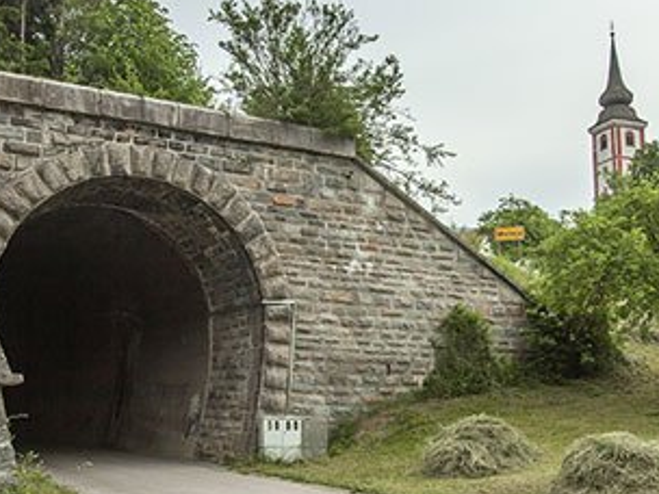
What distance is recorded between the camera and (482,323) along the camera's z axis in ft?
47.8

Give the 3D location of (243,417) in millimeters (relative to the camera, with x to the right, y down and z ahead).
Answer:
(-1307, 2586, 13116)

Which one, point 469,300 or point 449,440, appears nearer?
point 449,440

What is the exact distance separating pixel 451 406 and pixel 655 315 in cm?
315

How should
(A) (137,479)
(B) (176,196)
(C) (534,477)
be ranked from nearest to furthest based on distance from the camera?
(C) (534,477) < (A) (137,479) < (B) (176,196)

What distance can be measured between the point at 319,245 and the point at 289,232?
553 millimetres

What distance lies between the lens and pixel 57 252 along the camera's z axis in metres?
16.9

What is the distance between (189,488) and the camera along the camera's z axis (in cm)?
992

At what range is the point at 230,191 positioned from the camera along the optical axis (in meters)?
13.1

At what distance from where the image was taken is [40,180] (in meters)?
11.6

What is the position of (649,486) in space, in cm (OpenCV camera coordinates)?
(284, 215, 786)

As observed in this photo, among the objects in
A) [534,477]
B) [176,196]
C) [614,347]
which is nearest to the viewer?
[534,477]

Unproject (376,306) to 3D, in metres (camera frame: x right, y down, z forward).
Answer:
(0.72, 0.97, 14.03)

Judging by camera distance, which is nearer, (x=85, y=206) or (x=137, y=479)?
(x=137, y=479)

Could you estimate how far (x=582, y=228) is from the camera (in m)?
13.4

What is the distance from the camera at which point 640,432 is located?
11.1 metres

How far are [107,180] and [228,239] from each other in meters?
2.05

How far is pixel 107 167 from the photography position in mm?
12094

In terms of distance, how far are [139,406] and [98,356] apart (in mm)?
2241

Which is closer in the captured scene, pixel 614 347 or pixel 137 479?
pixel 137 479

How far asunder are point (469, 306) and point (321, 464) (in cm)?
433

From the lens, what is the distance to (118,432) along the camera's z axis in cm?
1677

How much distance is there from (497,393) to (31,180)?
7736mm
